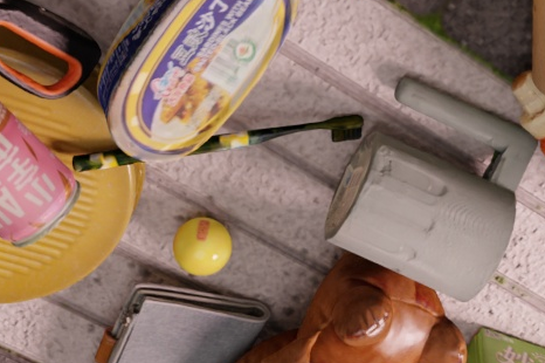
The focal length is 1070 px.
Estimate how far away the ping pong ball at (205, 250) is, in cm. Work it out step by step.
Opposite edges: (171, 246), (232, 246)
Real size: about 4.2 cm
Size in pixels = 232 - 171 = 61 px
Distance = focal length * real size / size in pixels = 1070 * 4.2 / 61 = 73.7 cm
